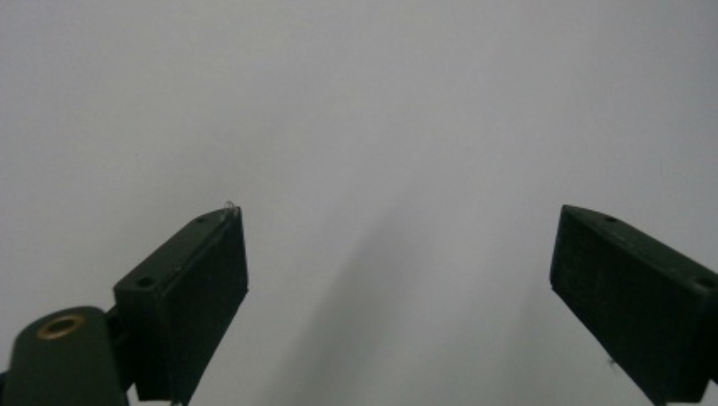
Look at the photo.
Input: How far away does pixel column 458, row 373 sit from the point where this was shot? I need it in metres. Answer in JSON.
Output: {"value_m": 0.144}
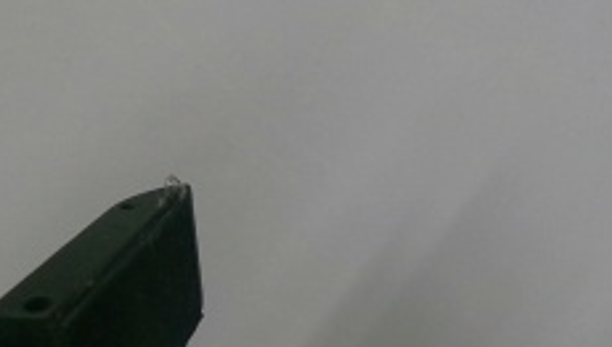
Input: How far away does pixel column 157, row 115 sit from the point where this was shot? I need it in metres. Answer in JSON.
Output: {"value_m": 0.193}
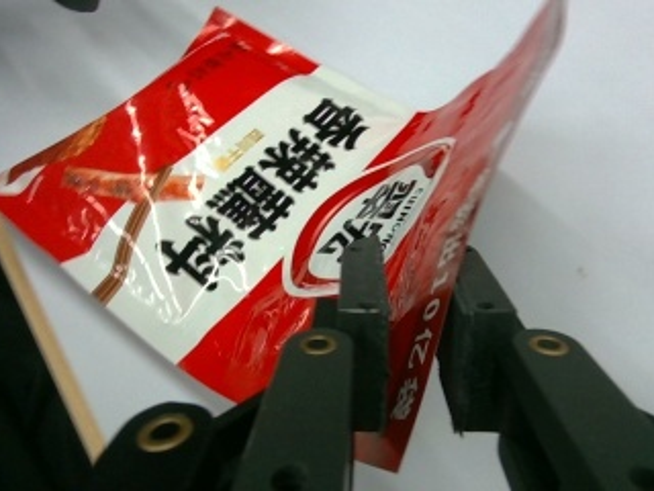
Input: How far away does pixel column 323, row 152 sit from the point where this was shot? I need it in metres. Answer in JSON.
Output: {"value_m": 0.196}
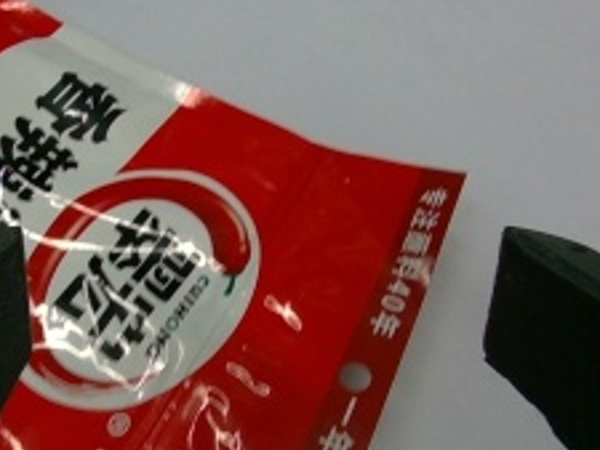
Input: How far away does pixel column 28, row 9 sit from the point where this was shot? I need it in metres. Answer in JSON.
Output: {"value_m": 0.209}
